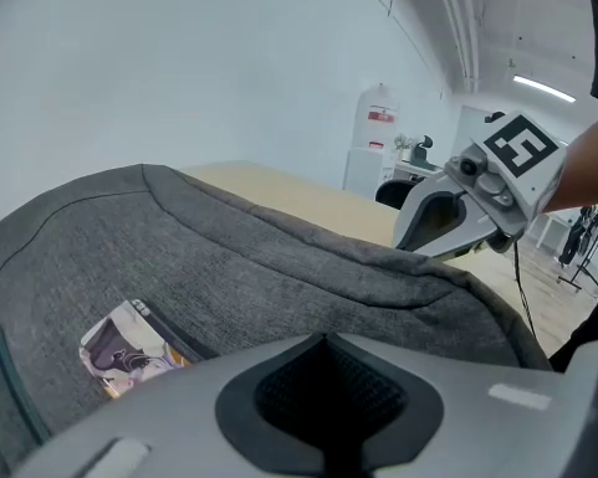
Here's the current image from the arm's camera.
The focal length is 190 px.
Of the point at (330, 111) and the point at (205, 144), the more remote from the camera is the point at (330, 111).
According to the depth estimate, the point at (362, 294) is 5 inches from the camera.
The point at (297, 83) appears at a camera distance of 30 inches.
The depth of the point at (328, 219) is 13 inches.
